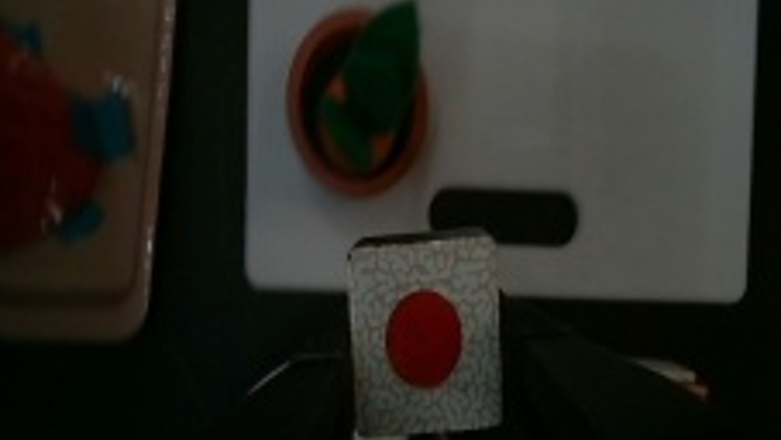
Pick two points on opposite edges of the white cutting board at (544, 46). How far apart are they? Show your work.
True size ~ 26.7 cm
Edges: (251, 39), (754, 52)
Size in the image = sqrt((754 - 251)**2 + (52 - 39)**2) = 503 px
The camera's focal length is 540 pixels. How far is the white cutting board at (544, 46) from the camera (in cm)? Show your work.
Distance from the camera = focal length * true size / size in the image = 540 * 26.7 / 503 = 28.7 cm
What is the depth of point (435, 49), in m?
0.28
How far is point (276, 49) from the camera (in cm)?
27.6
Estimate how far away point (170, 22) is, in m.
0.27
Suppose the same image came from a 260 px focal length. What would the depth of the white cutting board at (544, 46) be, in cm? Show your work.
Distance from the camera = focal length * true size / size in the image = 260 * 26.7 / 503 = 13.8 cm
